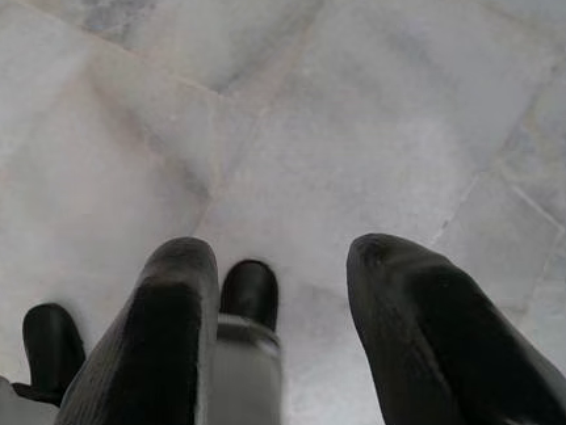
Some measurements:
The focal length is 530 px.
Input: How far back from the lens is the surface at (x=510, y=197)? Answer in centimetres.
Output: about 65.5 centimetres
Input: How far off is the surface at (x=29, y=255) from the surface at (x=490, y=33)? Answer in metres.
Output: about 0.649 metres
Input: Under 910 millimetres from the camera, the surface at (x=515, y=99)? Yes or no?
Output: yes
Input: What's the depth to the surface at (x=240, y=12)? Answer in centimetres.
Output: about 69.9 centimetres
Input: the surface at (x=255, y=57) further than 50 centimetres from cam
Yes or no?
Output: yes
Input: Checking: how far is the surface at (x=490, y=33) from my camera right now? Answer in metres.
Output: about 0.676 metres
